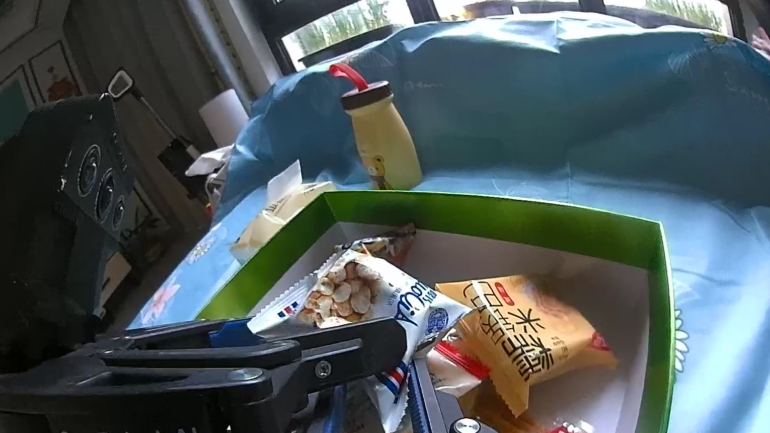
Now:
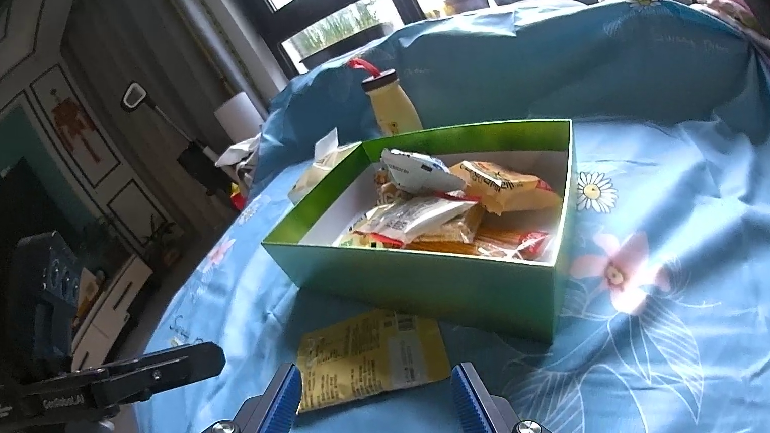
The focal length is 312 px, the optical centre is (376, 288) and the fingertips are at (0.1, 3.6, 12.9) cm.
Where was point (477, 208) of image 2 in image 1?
[481, 389]
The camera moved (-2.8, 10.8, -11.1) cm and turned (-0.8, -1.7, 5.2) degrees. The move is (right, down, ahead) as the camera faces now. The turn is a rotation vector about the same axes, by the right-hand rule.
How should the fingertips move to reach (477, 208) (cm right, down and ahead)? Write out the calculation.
Match in image 1: (481, 389)
Lens distortion: small
Without the rotation = (481, 389) rotated by (0.8, 1.7, -5.2) degrees = (500, 375)
Shift in y = 375 − 208 = 167 px
Pixels from centre = 375 − 288 = 87 px
Depth = (focal length × move down − pixels from centre × move ahead) ÷ shift = (312 × 10.8 − 87 × (-11.1)) ÷ 167 = (3369.6 − (-965.7)) ÷ 167 = 4335.3 ÷ 167 = 26.0 cm
Right of the camera ≈ 9.0 cm
Down from the camera ≈ -7.1 cm
From the fingertips = (right, down, depth) − fingertips = (9.0, -7.1, 26.0) − (0.1, 3.6, 12.9) = (8.9, -10.7, 13.1) cm
Between the fingers? no
